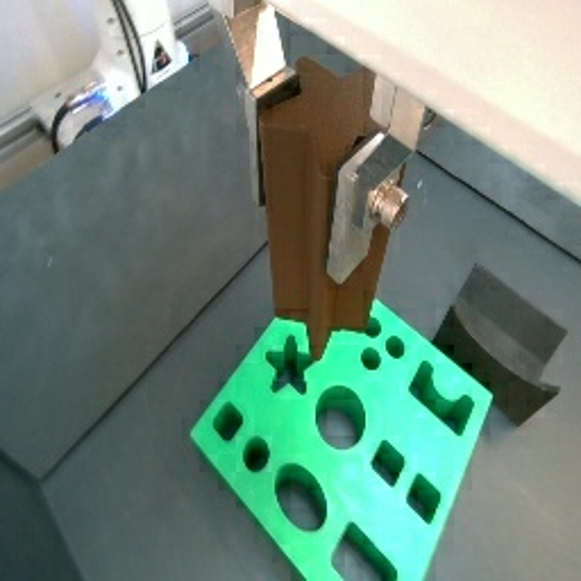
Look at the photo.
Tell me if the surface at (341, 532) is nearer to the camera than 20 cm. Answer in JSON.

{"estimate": false}

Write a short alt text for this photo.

A robot gripper holds a brown star-shaped peg above a green board with holes of various shapes.

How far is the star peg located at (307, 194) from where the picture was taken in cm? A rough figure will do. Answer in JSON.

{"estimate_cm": 14}

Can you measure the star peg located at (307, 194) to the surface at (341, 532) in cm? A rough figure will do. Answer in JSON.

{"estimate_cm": 27}

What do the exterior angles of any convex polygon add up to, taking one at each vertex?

They always add up to 360 degrees.

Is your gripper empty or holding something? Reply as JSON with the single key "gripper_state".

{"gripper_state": "holding something"}

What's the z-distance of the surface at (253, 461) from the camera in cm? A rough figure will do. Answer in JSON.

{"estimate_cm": 39}

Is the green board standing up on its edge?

No, it's lying flat.

